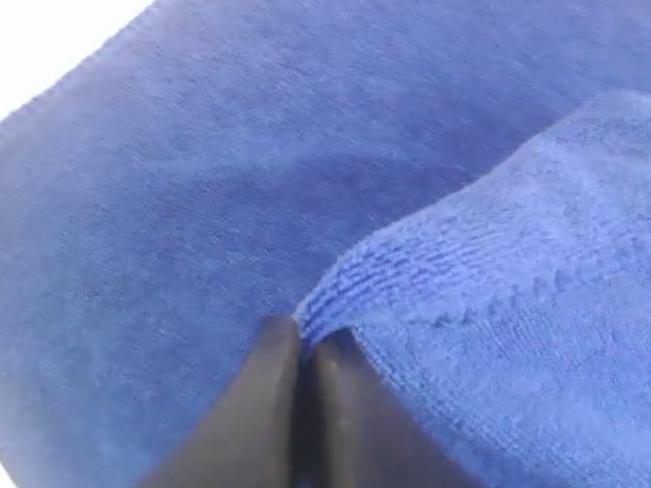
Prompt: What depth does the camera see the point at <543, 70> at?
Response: 0.206 metres

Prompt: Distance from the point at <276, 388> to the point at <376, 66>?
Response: 0.142 metres

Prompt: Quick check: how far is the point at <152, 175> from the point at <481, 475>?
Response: 0.127 metres

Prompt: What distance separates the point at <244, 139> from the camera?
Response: 0.207 metres

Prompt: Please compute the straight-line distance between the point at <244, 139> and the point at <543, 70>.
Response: 0.095 metres

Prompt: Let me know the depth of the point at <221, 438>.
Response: 0.080 metres

